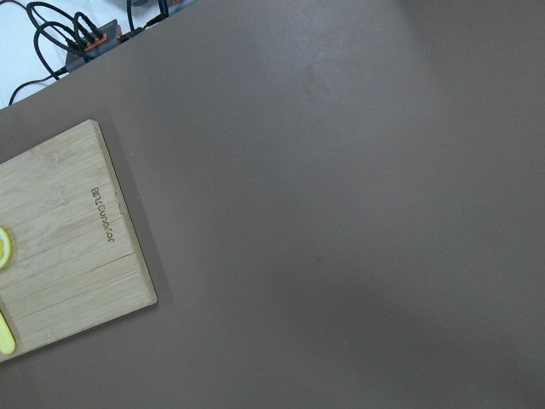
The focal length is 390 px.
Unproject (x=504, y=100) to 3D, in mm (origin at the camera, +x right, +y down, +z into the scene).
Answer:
(235, -104, 400)

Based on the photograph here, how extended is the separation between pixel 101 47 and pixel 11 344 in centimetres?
42.3

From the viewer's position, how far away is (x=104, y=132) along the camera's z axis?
1.631 feet

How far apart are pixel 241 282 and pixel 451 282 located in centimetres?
22.5

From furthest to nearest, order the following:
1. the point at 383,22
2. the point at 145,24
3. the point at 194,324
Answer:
the point at 145,24, the point at 194,324, the point at 383,22

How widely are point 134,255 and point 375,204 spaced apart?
28.3 centimetres

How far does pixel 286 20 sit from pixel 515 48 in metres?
0.244

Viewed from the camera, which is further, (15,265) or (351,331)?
(15,265)

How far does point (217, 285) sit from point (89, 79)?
0.309 metres

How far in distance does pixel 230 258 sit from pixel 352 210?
15.0 cm

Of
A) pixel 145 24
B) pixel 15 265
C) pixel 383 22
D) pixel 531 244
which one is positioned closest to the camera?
pixel 531 244

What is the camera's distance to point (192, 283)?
1.521 feet

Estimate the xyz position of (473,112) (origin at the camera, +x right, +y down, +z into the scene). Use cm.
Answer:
(20.7, -9.3, 40.6)

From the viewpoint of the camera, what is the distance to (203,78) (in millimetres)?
472

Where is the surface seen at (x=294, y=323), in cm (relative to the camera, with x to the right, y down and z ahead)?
(2.3, 13.3, 43.6)

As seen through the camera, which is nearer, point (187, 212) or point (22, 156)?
point (187, 212)

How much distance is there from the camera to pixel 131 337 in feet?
1.566

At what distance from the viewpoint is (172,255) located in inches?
18.53

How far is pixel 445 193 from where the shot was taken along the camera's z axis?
0.408m

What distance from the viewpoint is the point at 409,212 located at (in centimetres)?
41.5

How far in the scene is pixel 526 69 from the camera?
1.302 feet

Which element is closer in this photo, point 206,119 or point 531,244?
point 531,244

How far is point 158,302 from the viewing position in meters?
0.472
